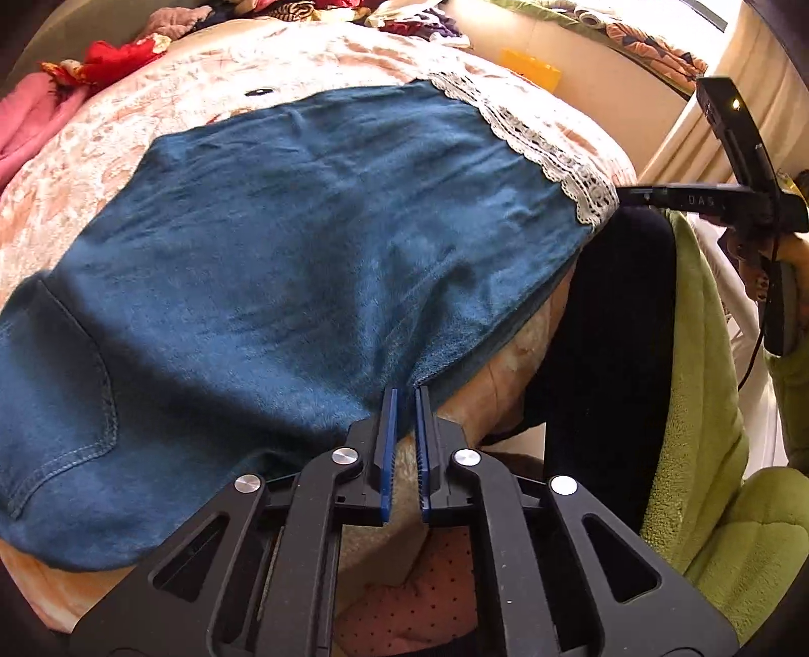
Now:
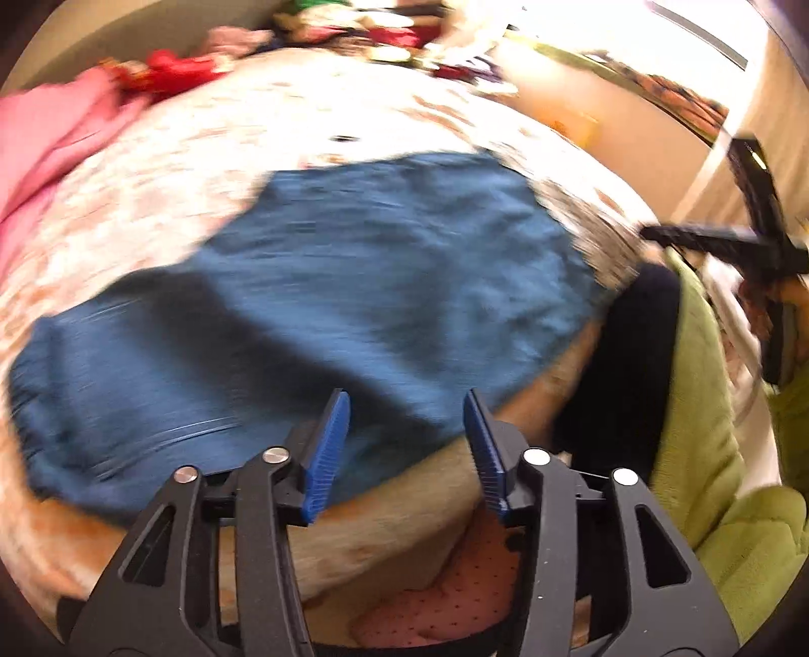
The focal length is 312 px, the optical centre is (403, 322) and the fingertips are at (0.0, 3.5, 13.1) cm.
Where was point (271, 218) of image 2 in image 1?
[151, 190]
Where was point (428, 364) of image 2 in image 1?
[327, 355]
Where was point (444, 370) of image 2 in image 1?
[350, 361]
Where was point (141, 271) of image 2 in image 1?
[26, 280]
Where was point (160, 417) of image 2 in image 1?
[42, 447]
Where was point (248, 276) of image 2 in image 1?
[109, 265]
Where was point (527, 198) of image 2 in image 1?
[473, 127]
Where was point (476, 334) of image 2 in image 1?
[396, 303]
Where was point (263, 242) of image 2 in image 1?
[137, 220]
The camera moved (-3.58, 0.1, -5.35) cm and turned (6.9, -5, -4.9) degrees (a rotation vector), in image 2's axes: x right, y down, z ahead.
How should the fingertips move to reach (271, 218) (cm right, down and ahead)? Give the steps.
In image 1: (151, 190)
Lens distortion: too large to triangulate
Depth by eye ~ 19.9 cm
Right of the camera ~ -9.4 cm
Down from the camera ~ -7.4 cm
From the fingertips = (right, down, depth) - fingertips = (-9.4, -7.4, 19.9) - (0.0, 3.5, 13.1) = (-9.4, -10.9, 6.8) cm
Between the fingers? no
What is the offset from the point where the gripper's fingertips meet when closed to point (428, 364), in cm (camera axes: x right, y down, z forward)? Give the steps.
In image 1: (327, 355)
Lens distortion: small
Corrected for the turn = (327, 355) rotated by (-6.9, 5, 4.9) degrees = (350, 387)
Disparity in x = 350 - 428 = -78 px
Pixels from centre = 350 - 403 = -53 px
Depth = (focal length * move right - pixels from centre * move ahead) / disparity = (312 * (-3.58) - (-53) * (-5.35)) / (-78) = (-1116.96 - 283.55) / (-78) = -1400.51 / (-78) = 18.0 cm
Right of the camera = (x - centre x) * depth / focal length = (428 - 403) * 18.0 / 312 = 1.4 cm
Down from the camera = (y - centre y) * depth / focal length = (364 - 322) * 18.0 / 312 = 2.4 cm
From the fingertips = (right, down, depth) - fingertips = (1.4, 2.4, 18.0) - (0.0, 3.5, 13.1) = (1.4, -1.1, 4.9) cm
Between the fingers? no
